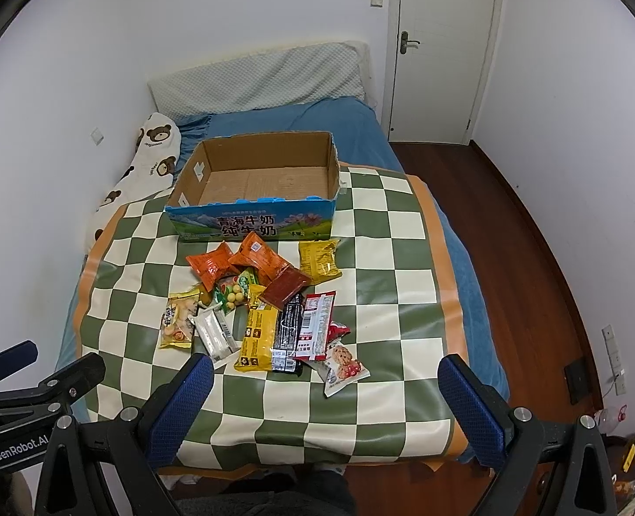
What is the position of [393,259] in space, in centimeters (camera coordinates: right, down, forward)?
(14.8, 0.3, 52.0)

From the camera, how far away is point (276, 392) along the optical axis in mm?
415

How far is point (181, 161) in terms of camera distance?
52.19 inches

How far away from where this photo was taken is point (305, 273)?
51.2cm

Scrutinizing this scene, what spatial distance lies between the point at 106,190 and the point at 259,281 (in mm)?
1192

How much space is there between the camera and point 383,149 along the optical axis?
1240mm

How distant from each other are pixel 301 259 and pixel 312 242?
42 mm

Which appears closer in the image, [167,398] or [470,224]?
[167,398]

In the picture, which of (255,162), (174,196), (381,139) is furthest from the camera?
(381,139)

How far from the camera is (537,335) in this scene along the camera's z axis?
107.8 cm

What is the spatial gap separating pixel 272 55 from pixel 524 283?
2.09m

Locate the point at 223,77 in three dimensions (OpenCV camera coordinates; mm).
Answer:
(-625, -1203, 1424)

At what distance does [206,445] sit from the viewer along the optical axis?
0.37 metres

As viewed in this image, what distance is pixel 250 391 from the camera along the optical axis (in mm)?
416

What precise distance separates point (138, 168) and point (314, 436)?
1.50m

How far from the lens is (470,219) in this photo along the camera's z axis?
5.092ft

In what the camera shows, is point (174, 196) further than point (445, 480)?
No
